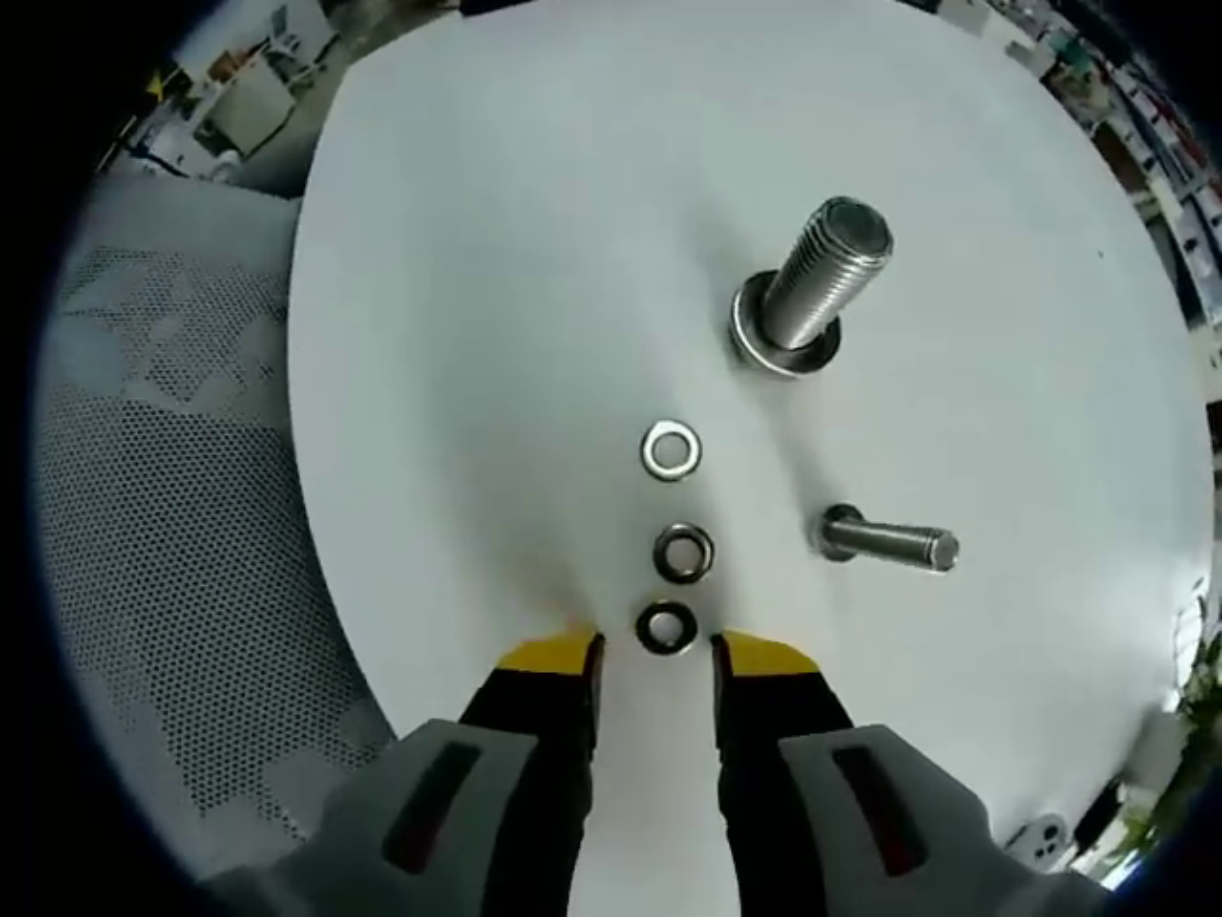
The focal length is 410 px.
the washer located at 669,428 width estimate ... 0.8 inches.
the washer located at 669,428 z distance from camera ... 5.1 inches.
